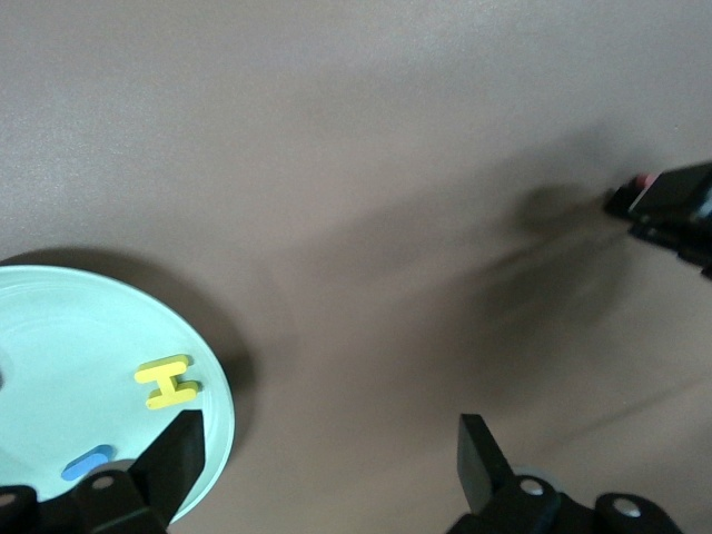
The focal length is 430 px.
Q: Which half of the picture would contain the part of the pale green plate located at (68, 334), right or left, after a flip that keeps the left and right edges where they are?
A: left
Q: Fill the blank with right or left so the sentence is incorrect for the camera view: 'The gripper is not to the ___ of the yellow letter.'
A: right
